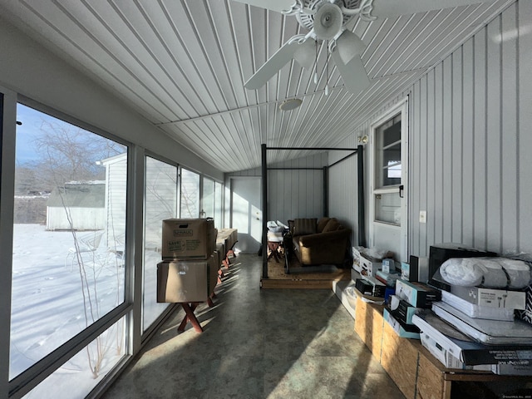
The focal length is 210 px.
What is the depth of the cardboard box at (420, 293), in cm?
154.4
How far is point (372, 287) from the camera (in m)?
2.38
